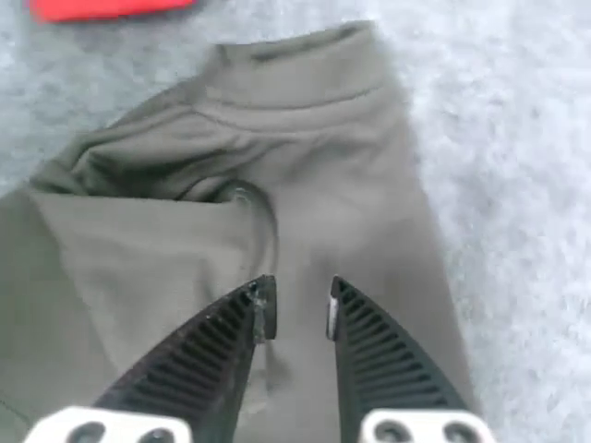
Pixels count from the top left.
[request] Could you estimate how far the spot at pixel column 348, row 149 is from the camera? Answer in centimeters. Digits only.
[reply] 16.2
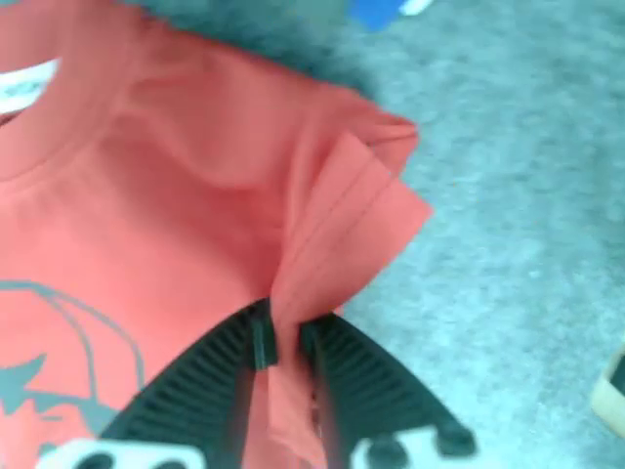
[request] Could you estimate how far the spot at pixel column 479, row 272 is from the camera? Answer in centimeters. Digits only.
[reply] 16.2
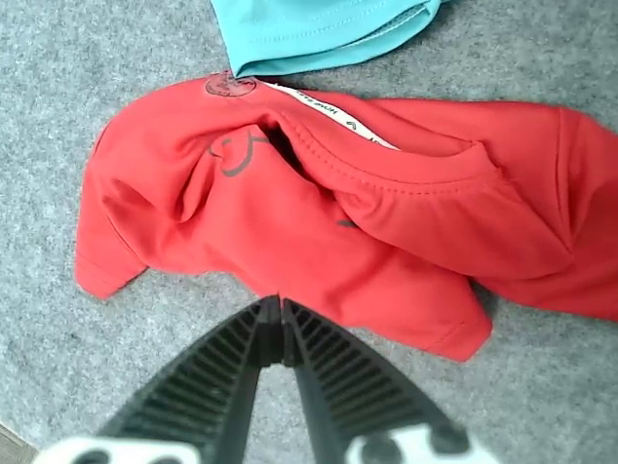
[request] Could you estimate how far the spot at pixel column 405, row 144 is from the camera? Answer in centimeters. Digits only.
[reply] 19.8
